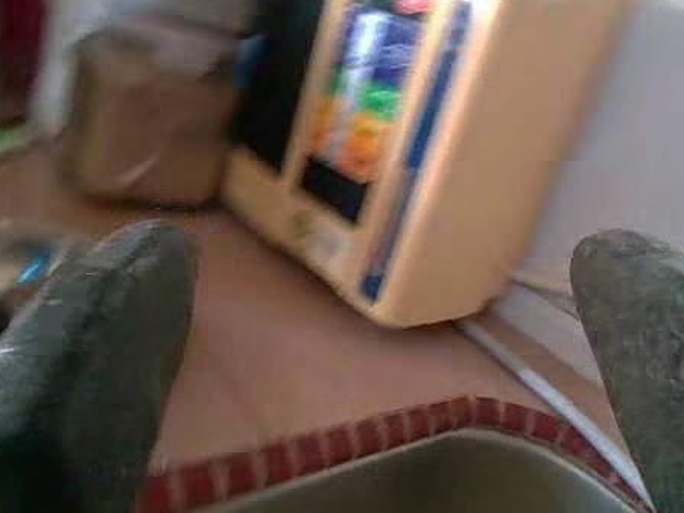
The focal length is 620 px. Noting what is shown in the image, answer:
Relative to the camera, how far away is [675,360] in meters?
0.071

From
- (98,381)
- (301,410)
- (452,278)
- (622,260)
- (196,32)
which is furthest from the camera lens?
(196,32)

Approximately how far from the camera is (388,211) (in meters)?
0.382

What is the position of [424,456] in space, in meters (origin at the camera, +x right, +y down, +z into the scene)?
(0.049, 0.118, 0.363)

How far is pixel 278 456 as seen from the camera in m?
0.295

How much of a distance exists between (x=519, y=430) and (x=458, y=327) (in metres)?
0.104

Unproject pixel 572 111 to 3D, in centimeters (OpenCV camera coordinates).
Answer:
(16.7, -10.6, 43.0)

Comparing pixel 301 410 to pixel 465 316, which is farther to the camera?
pixel 465 316

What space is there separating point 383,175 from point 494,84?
8.8cm

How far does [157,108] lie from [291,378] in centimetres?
23.9

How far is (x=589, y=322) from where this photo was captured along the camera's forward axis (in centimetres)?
9.6

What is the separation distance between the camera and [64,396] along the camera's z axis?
59mm

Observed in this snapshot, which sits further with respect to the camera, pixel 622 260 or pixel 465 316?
pixel 465 316

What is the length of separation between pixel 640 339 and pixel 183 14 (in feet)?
1.525

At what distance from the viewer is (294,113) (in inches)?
17.57

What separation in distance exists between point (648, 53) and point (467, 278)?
0.698 feet

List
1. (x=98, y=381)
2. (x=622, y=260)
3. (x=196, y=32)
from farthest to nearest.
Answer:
(x=196, y=32) > (x=622, y=260) > (x=98, y=381)

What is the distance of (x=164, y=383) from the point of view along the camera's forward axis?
3.36 inches

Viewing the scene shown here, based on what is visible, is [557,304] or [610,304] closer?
[610,304]

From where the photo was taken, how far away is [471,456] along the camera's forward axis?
0.381m

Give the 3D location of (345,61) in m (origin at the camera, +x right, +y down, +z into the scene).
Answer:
(0.002, -0.134, 0.405)

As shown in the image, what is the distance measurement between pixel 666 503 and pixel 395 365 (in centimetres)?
32.5

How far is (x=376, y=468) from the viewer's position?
334 millimetres
